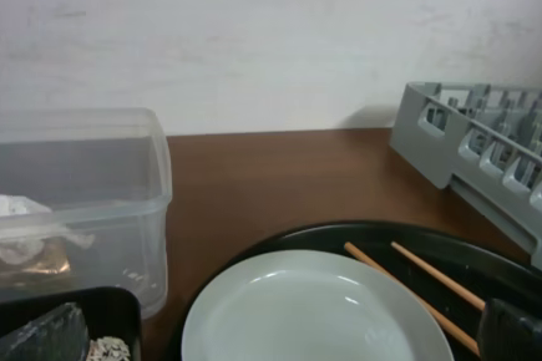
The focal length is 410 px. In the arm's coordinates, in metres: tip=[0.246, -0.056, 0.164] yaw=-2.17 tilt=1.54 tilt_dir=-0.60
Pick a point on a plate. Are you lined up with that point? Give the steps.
Plate: at (310, 342)
Where the gripper would land if lowered vertically: below the image
Offset right in the image ~ 0.036 m
Offset up in the image ~ 0.140 m
Image right, in the arm's axes = (cos(yaw), sin(yaw)) = (cos(-2.17), sin(-2.17)) = (-0.564, -0.826)
Image up, in the arm's axes = (-sin(yaw), cos(yaw)) = (0.826, -0.564)
Move = offset right * image right + offset up * image up = 0.036 * (-0.564, -0.826) + 0.140 * (0.826, -0.564) = (0.095, -0.109) m
Target = tip + move = (0.246, -0.056) + (0.095, -0.109) = (0.341, -0.165) m
Distance to move = sqrt(0.095**2 + (-0.109)**2) = 0.145 m
Lined up (within 0.02 m)? 0.145 >= 0.02, so no
